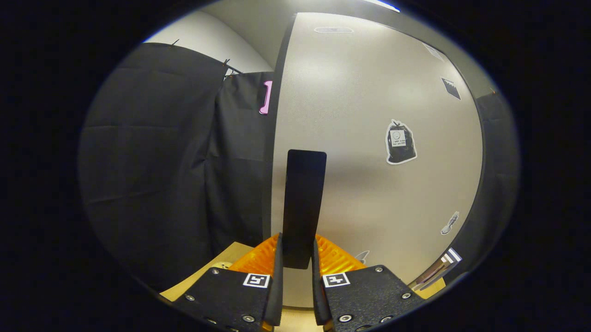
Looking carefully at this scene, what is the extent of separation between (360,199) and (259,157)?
0.81 m

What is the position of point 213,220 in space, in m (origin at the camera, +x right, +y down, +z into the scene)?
(-0.575, 0.368, 0.834)

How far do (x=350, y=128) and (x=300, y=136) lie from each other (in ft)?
0.17

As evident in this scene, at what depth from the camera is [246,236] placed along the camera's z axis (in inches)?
32.75

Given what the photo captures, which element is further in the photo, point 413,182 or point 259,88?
point 259,88

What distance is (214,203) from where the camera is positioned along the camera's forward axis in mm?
835

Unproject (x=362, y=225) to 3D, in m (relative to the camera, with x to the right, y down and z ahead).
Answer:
(0.070, 0.068, 0.149)

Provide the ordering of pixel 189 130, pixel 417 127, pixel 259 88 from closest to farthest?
pixel 417 127, pixel 189 130, pixel 259 88

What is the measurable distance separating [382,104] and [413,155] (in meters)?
0.07

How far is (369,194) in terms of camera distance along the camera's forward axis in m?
0.14

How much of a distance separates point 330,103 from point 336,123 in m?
0.02

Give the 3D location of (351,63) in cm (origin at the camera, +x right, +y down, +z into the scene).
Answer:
(5.9, -14.3, 12.2)

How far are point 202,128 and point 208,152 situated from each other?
0.20 metres

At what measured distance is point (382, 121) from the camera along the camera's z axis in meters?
0.13

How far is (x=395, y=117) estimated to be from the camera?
12.6cm

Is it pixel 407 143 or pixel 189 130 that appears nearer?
pixel 407 143

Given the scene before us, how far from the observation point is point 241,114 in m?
0.95

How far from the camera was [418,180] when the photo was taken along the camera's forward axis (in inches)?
5.17

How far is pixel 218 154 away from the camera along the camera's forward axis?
2.851ft

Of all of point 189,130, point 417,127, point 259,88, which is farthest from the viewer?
point 259,88

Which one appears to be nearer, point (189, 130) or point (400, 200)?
point (400, 200)

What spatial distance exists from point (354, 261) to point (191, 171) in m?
0.99

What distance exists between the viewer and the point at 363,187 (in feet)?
0.47
